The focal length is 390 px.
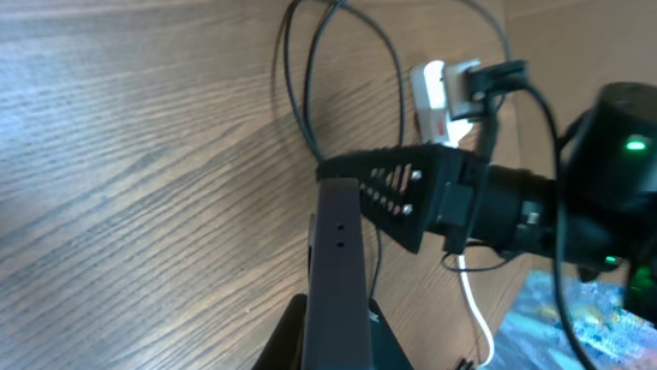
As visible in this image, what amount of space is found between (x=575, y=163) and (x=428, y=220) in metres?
0.099

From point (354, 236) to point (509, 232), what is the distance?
0.198m

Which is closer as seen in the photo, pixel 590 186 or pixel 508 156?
pixel 590 186

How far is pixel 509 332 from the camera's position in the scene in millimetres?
1072

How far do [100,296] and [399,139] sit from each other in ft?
1.207

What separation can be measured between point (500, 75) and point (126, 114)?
25.2 centimetres

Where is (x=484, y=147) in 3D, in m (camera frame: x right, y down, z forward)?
(0.105, -0.026, 0.259)

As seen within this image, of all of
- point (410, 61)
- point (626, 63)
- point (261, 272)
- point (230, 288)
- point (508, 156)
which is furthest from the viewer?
point (508, 156)

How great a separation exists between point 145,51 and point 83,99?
54mm

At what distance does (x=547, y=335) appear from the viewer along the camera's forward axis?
1.003 m

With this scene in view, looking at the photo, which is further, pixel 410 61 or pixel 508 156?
pixel 508 156

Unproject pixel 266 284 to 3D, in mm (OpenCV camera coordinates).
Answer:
(-56, 89, 353)

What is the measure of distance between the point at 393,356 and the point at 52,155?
0.820 ft

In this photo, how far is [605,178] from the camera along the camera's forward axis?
0.217 metres

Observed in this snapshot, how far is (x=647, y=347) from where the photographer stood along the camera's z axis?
833mm

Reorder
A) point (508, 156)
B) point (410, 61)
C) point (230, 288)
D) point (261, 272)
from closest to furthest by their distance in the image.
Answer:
point (230, 288) → point (261, 272) → point (410, 61) → point (508, 156)

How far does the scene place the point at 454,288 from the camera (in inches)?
24.86

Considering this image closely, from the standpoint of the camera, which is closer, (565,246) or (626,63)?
(565,246)

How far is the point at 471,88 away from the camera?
0.259 metres

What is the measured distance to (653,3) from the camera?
0.616m

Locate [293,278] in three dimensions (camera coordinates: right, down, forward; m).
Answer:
(-0.033, 0.089, 0.377)

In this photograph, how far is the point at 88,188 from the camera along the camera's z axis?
250mm

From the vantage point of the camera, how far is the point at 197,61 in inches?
11.86
